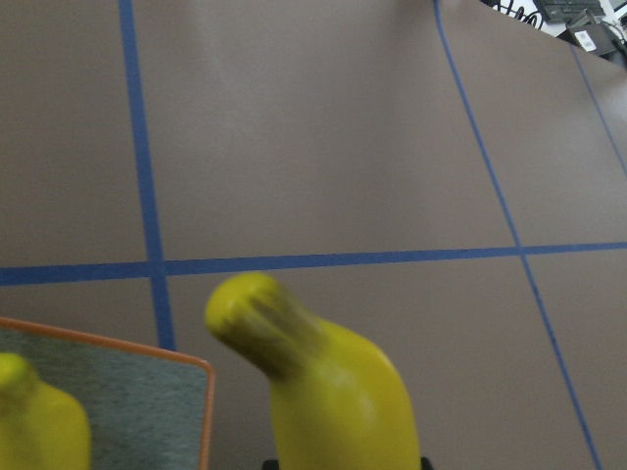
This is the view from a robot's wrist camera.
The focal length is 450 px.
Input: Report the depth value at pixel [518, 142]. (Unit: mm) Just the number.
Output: 599
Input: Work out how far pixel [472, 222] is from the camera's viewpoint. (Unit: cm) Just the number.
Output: 48
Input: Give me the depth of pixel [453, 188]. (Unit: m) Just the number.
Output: 0.49
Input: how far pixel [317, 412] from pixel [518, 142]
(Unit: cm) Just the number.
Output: 56
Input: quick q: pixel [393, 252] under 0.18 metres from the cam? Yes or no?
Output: No
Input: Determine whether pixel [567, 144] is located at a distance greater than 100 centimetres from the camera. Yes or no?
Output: No
